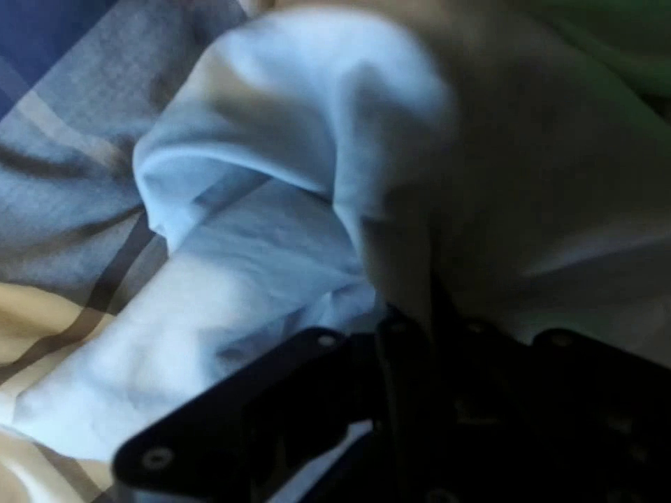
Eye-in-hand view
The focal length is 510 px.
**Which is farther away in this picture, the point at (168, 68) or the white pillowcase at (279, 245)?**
The point at (168, 68)

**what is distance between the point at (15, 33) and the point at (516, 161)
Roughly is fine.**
~17 cm

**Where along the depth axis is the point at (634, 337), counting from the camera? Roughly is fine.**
~17 cm

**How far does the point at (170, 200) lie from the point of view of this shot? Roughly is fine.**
~17 cm

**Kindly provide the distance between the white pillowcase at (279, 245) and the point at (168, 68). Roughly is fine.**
~8 cm

